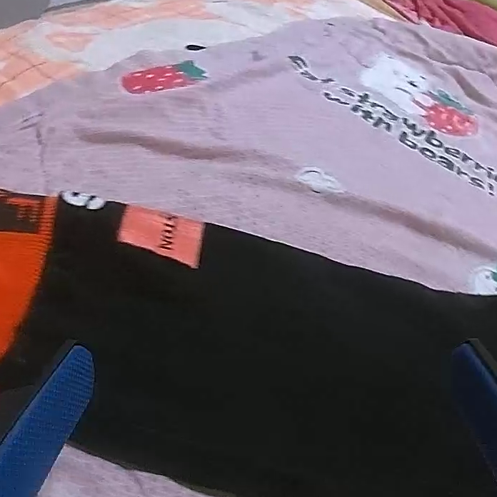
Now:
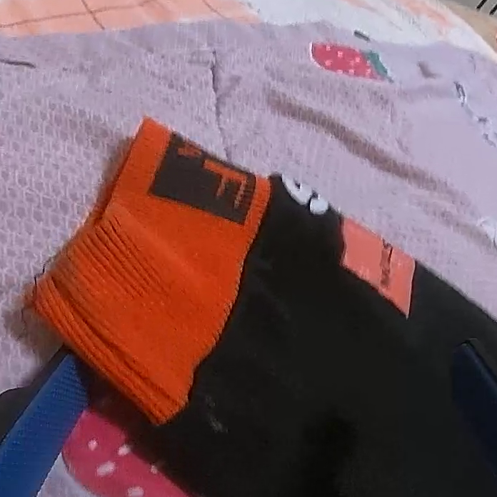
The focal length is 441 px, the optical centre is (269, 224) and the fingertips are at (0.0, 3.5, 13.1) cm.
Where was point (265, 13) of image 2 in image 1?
[93, 63]
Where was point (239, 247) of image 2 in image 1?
[37, 248]
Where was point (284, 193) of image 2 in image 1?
[65, 202]
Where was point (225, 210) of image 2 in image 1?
[24, 227]
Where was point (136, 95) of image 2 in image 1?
out of view
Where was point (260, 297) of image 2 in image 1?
[55, 277]
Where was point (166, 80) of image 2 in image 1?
[3, 148]
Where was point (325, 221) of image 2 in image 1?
[101, 213]
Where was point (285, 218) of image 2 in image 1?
[69, 220]
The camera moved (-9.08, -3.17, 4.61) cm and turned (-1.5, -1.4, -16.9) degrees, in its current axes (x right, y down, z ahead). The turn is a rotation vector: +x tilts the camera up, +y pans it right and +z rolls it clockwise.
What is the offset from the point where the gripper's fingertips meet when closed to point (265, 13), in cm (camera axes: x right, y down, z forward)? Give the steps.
Match in image 1: (93, 63)
Lens distortion: too large to triangulate
Estimated depth ≈ 28.6 cm
Right of the camera ≈ -0.3 cm
Down from the camera ≈ -14.9 cm
From the fingertips = (right, down, depth) - fingertips = (-0.3, -14.9, 28.6) - (0.0, 3.5, 13.1) = (-0.3, -18.4, 15.5) cm
Between the fingers? no
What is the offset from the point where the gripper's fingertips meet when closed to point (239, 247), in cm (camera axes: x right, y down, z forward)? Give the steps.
Match in image 1: (37, 248)
Lens distortion: too large to triangulate
Estimated depth ≈ 13.9 cm
Right of the camera = (x - centre x) * depth / focal length = (239 - 269) * 13.9 / 441 = -0.9 cm
Down from the camera = (y - centre y) * depth / focal length = (247 - 224) * 13.9 / 441 = 0.7 cm
From the fingertips = (right, down, depth) - fingertips = (-0.9, 0.7, 13.9) - (0.0, 3.5, 13.1) = (-0.9, -2.8, 0.8) cm
Between the fingers? no
